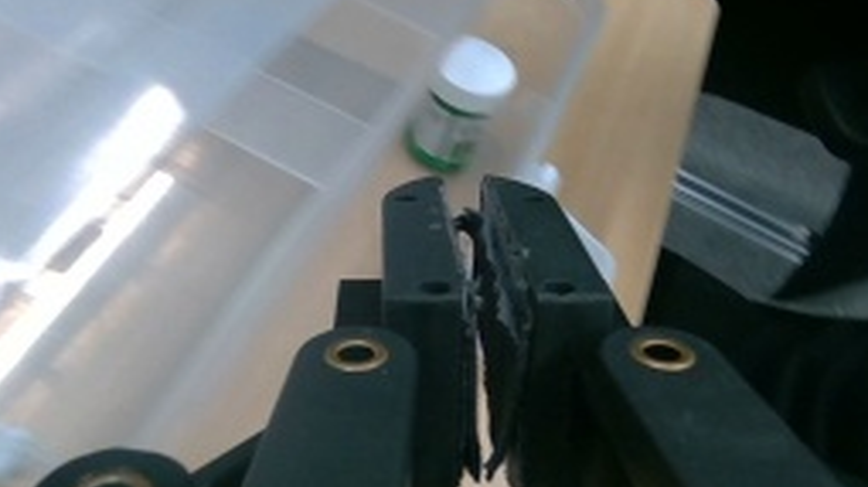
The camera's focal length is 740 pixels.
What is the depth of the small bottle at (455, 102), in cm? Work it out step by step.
Physical span ≈ 3.0 cm
Endpoints: (429, 89), (487, 118)
Apparent span = √((487 − 429)² + (118 − 89)²) = 65 px
Distance from the camera = focal length × physical span ÷ apparent span = 740 × 3.0 ÷ 65 = 34.2 cm
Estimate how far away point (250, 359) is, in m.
0.293
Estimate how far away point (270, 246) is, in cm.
32.7
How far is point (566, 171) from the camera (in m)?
0.402
